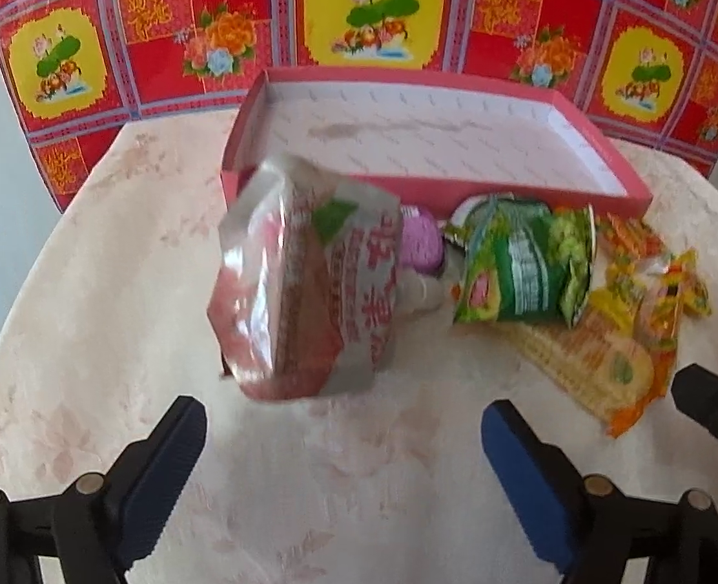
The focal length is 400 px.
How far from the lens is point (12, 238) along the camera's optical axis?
0.390 metres

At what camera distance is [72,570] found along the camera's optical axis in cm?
4.0

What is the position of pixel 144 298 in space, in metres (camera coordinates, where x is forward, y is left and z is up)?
(0.175, 0.106, -0.003)

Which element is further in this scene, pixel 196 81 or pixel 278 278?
pixel 196 81

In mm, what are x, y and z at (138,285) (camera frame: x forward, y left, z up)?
(180, 113, 4)

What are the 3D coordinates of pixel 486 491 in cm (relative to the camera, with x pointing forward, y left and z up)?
(12.9, -4.8, -7.4)

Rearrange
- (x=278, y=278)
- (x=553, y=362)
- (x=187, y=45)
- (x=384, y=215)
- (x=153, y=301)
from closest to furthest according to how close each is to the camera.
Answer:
1. (x=278, y=278)
2. (x=384, y=215)
3. (x=553, y=362)
4. (x=153, y=301)
5. (x=187, y=45)

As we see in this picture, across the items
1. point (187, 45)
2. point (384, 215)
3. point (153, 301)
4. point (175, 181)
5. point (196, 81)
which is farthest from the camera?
point (196, 81)

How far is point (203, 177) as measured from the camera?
24.2 centimetres

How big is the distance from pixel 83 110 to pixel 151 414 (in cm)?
32.6

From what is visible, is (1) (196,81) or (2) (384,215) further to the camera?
(1) (196,81)

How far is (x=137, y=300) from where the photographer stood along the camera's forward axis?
0.174m

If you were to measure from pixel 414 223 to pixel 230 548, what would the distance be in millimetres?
165

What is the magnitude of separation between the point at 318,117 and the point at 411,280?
0.634 ft

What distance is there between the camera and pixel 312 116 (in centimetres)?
29.6

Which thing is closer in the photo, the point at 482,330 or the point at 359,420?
the point at 359,420

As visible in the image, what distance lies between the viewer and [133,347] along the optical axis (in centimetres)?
15.7

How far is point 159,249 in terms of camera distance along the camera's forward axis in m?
0.197

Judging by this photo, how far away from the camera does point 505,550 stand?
0.114m

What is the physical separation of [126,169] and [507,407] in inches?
11.20

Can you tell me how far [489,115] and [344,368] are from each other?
30.1 cm

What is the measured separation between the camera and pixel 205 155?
26.1 centimetres

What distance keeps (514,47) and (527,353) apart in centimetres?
28.7
